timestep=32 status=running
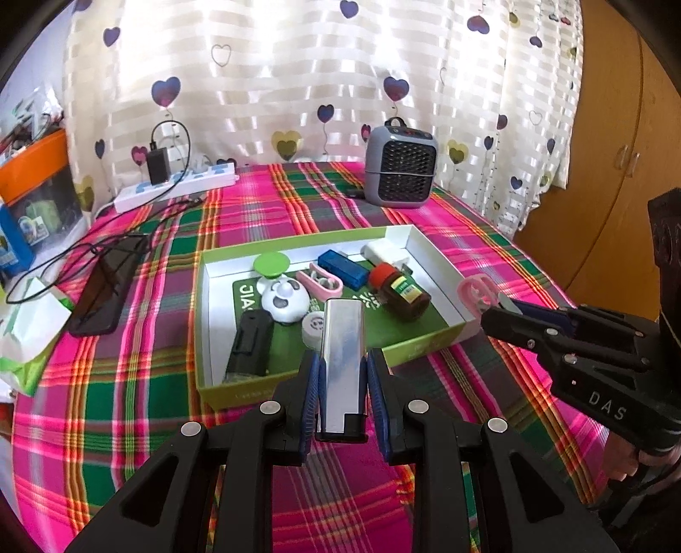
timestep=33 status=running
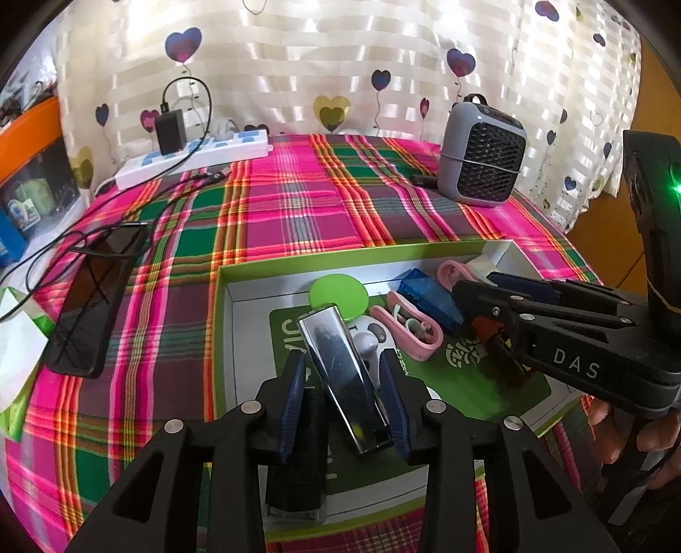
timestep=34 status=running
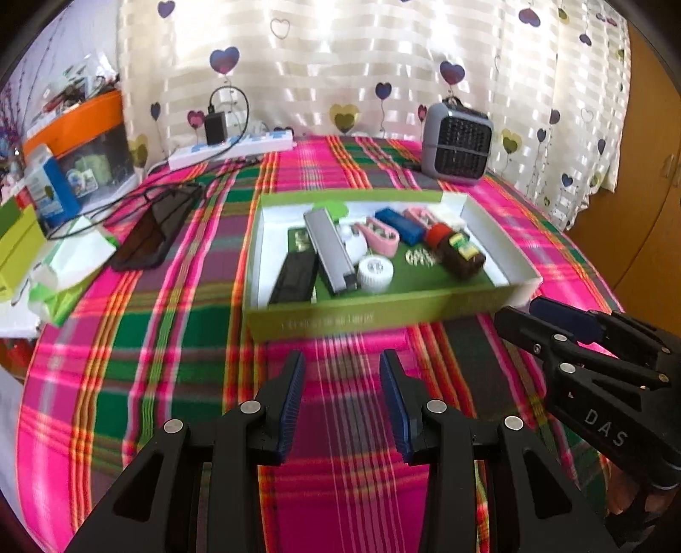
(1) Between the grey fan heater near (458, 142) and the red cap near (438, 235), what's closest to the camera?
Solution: red cap
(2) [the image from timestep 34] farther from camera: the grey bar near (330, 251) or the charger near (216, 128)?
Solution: charger
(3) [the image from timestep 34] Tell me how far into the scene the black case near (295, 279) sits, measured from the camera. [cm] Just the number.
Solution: 17.8
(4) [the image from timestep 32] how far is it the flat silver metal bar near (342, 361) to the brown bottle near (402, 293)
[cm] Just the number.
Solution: 11.7
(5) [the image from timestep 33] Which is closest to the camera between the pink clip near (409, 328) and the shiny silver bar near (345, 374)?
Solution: shiny silver bar
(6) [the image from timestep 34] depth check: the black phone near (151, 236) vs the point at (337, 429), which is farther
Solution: black phone near (151, 236)
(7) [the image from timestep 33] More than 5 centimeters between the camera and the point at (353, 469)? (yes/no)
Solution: Yes.
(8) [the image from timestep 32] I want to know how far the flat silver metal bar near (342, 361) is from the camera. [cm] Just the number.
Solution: 11.9
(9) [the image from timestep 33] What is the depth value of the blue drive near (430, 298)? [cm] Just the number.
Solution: 16.8
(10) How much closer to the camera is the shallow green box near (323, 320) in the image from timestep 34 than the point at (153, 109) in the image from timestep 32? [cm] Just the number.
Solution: 16.7
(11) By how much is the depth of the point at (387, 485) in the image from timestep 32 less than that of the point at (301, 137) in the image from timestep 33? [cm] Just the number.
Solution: 27.5
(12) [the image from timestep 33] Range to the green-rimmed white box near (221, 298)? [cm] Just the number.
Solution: 14.2
